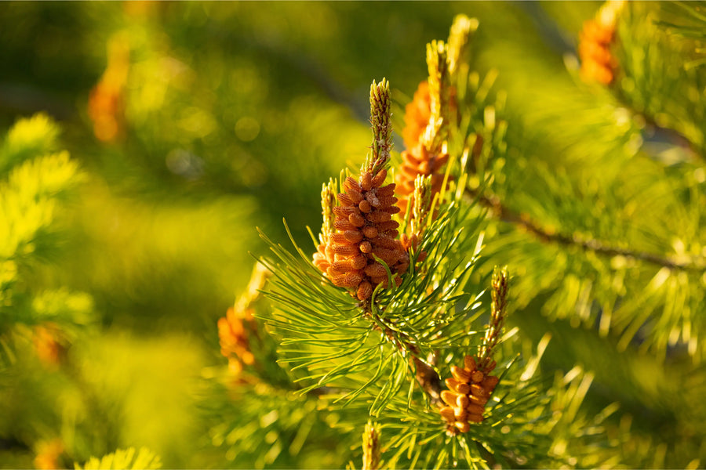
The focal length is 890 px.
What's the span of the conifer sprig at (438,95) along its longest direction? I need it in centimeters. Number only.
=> 3.9
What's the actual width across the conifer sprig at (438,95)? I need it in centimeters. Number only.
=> 0.7
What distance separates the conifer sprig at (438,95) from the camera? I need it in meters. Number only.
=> 0.308
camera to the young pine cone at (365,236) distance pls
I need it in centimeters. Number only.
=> 27.7
